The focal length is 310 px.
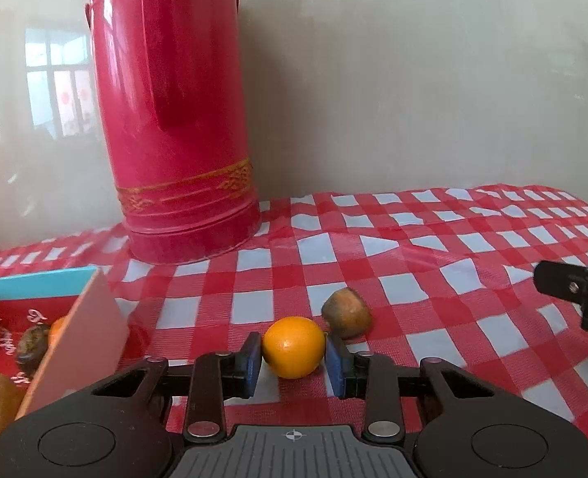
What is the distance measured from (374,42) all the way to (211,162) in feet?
0.882

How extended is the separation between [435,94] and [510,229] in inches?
8.28

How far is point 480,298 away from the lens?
0.647 feet

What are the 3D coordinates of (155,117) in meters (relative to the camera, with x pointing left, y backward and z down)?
(0.105, -0.206, -0.095)

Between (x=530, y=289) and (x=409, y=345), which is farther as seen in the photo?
(x=530, y=289)

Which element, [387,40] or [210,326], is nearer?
[210,326]

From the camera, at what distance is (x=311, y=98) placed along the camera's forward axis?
36.0cm

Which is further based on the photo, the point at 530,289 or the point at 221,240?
the point at 221,240

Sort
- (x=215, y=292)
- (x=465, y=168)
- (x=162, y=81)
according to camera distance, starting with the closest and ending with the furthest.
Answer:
(x=162, y=81)
(x=215, y=292)
(x=465, y=168)

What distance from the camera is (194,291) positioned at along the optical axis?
0.762ft

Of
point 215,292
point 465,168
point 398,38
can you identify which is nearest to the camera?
point 215,292

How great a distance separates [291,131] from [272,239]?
0.163 metres

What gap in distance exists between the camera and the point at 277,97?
1.165 ft

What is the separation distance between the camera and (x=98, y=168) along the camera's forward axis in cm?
36.5

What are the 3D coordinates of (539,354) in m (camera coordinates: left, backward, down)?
(-0.162, -0.143, 0.071)

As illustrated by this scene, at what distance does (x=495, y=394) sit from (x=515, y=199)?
1.377ft

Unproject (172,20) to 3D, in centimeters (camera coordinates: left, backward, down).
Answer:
(8.7, -16.8, -16.1)

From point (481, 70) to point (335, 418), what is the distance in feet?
1.576

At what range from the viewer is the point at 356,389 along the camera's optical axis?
9.3 centimetres

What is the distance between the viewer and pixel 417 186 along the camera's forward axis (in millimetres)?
419

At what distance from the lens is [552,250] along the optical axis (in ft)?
0.803

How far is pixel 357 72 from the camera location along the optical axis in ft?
1.139

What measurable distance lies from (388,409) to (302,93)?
36.8cm
